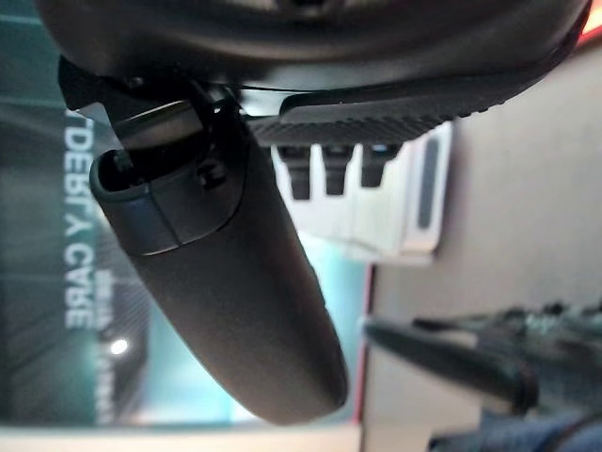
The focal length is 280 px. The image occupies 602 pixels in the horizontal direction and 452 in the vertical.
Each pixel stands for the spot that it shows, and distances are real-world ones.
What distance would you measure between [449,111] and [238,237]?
0.06m

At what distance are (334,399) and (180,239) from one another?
77mm

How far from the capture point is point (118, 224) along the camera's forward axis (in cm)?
6.3

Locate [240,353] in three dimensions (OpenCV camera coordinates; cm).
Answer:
(-1.7, 3.3, 8.0)

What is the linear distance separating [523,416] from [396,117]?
325mm

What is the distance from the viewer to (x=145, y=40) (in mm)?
45

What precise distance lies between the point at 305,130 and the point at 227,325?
0.06m

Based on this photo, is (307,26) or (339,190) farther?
(339,190)

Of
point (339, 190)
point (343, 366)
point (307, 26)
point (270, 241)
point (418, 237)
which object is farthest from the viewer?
point (418, 237)

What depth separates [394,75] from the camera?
0.178ft

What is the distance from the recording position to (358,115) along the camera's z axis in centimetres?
6.7

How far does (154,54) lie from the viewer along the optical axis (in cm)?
4.8

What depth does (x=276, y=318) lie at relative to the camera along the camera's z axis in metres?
0.08

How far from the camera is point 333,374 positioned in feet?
0.31

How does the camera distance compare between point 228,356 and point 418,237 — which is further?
point 418,237

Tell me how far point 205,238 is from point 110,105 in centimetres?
3.1

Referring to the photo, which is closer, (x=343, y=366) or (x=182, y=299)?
(x=182, y=299)

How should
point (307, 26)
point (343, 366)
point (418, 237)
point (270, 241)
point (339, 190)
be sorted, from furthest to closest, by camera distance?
point (418, 237) > point (339, 190) > point (343, 366) > point (270, 241) > point (307, 26)

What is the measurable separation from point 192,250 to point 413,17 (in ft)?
0.20

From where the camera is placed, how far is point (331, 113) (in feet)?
0.21

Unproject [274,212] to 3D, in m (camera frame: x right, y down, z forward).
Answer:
(-0.006, -0.006, 0.071)

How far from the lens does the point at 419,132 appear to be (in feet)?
0.26

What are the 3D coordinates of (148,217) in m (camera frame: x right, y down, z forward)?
(-0.033, -0.004, 0.061)
